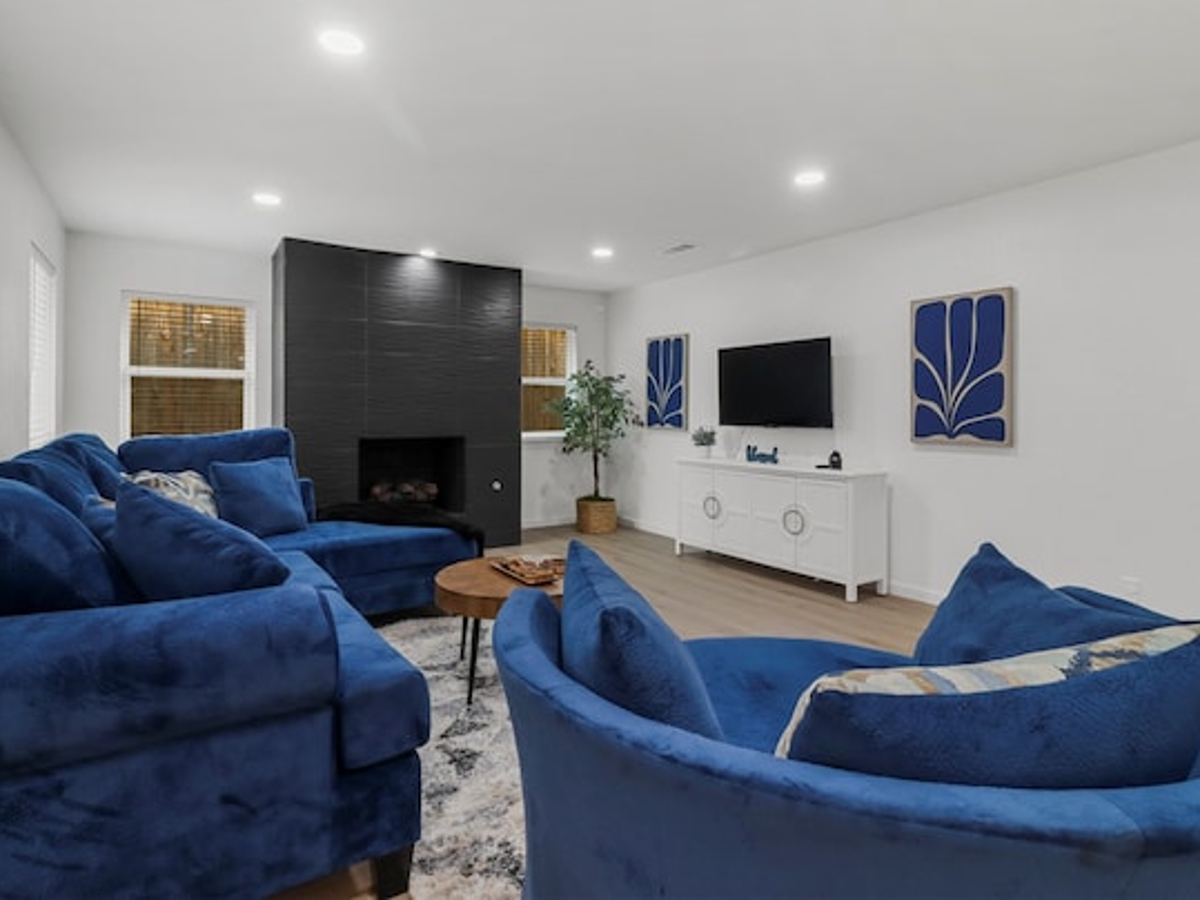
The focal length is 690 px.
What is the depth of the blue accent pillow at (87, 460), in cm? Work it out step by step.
Opposite edges: (54, 439), (113, 498)
Actual span: about 34.7 cm
Apparent span = sqrt((113 - 54)^2 + (498 - 439)^2) = 83 px
Depth = focal length * actual span / apparent span = 690 * 34.7 / 83 = 288.5 cm
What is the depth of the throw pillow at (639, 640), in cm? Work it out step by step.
Opposite edges: (565, 586), (723, 736)
Actual span: about 30.5 cm
Apparent span = sqrt((723 - 565)^2 + (736 - 586)^2) = 218 px
Depth = focal length * actual span / apparent span = 690 * 30.5 / 218 = 96.5 cm
